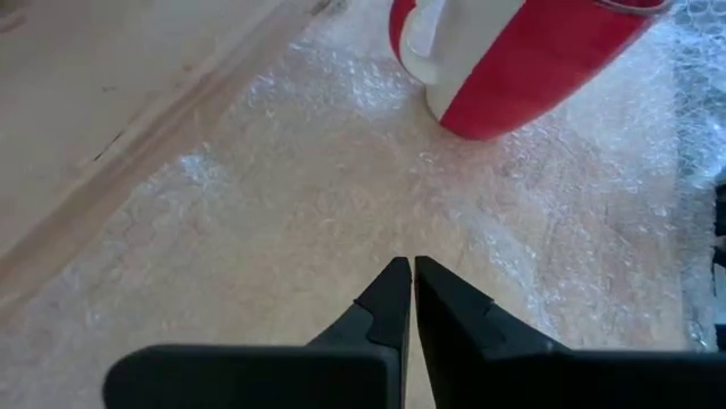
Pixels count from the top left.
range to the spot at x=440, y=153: 22.3 centimeters.
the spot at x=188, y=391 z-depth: 3.6 centimeters.
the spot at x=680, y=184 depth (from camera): 26.9 centimeters.
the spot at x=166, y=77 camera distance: 19.6 centimeters.
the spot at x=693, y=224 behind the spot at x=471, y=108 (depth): 4.2 centimeters.
